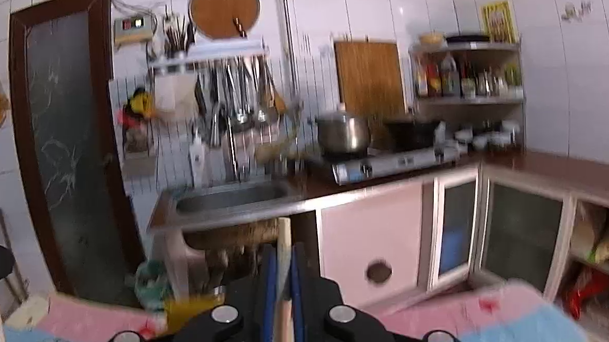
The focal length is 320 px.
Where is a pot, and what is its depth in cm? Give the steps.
Pixel: (341, 131)
Edges: (317, 132), (369, 127)
Apparent size = √((369 - 317)² + (132 - 127)²) = 52 px
True size ≈ 23.2 cm
Depth = focal length × true size / apparent size = 320 × 23.2 / 52 = 142.8 cm
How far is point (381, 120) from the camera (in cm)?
163.0
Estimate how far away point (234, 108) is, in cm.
150.5
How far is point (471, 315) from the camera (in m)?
0.40
